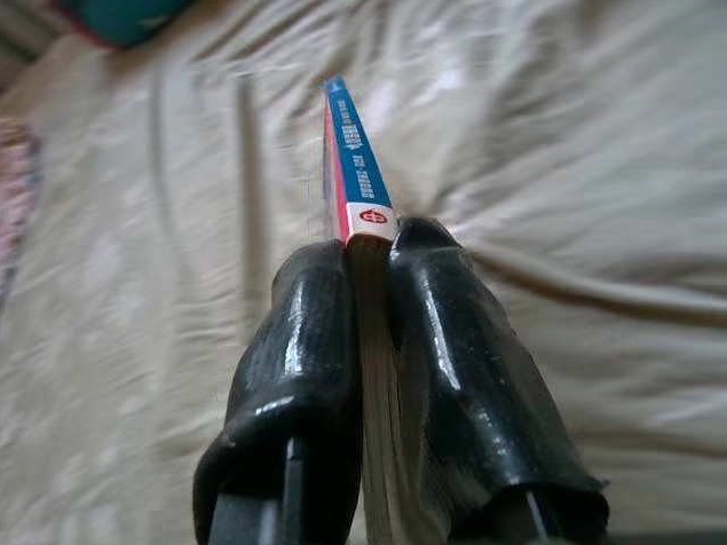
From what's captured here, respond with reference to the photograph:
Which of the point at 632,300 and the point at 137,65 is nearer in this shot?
the point at 632,300

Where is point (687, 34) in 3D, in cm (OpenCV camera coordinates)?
(19.4, -14.2, 27.1)

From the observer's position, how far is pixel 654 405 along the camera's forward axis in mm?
200

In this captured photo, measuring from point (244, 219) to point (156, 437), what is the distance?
0.204 meters

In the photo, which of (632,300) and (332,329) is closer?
(332,329)

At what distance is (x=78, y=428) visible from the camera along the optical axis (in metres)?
0.440

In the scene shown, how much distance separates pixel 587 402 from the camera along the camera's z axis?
215mm

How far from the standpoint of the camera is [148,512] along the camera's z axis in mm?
339

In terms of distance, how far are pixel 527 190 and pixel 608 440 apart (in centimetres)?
14.7

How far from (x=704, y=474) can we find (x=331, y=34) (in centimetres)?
49.2

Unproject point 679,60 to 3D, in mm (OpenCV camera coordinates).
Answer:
(187, -125, 267)

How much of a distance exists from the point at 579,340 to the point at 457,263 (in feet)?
0.609

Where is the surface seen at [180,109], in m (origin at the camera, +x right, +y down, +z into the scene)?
(-0.252, -0.223, 0.618)

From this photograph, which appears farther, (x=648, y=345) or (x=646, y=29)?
(x=646, y=29)

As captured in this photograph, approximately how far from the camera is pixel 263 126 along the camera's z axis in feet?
1.605

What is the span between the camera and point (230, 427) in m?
0.061

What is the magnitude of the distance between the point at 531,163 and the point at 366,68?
22.5cm

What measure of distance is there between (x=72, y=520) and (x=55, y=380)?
176 millimetres

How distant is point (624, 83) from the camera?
282 mm

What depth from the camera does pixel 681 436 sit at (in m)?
0.191

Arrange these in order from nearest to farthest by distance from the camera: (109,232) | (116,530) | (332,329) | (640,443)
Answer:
(332,329) < (640,443) < (116,530) < (109,232)

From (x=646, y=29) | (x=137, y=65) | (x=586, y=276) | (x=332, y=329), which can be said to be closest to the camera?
(x=332, y=329)

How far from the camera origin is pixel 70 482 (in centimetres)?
40.9
